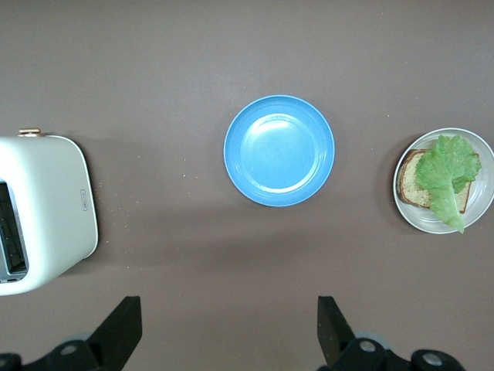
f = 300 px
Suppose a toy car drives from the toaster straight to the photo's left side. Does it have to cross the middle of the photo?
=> no
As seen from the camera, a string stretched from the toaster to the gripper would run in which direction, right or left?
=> right
